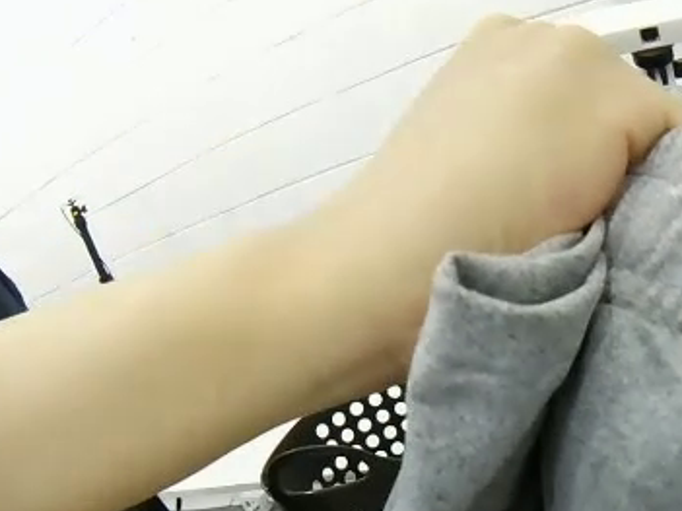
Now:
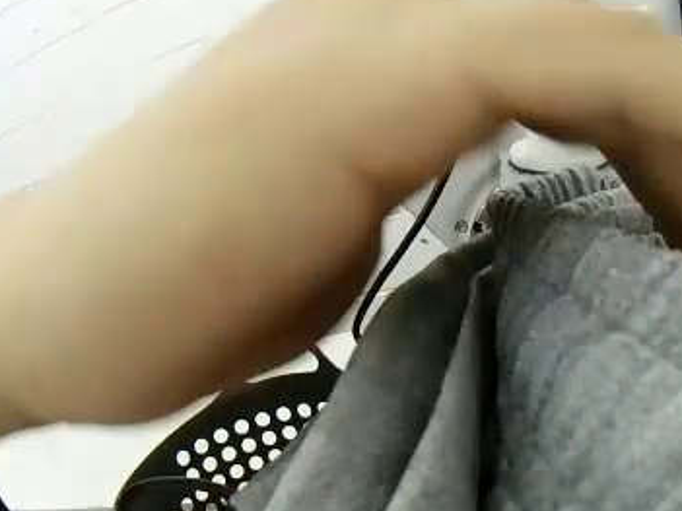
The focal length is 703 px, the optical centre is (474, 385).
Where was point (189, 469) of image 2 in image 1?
[329, 440]
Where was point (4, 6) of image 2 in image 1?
[100, 18]
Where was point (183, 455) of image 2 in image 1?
[322, 428]
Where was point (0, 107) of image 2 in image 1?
[108, 114]
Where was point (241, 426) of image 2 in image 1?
[375, 399]
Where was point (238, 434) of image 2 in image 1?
[372, 406]
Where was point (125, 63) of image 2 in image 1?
[228, 62]
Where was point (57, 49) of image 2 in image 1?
[158, 54]
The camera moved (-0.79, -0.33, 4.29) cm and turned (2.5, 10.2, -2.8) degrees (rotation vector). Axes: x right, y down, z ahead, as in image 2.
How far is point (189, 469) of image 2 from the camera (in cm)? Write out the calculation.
Same point in image 1: (329, 440)
Lens distortion: too large to triangulate
Estimated depth ≈ 65.8 cm
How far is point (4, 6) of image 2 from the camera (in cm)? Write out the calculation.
Same point in image 1: (100, 18)
Lens distortion: too large to triangulate
Estimated depth ≈ 156.7 cm
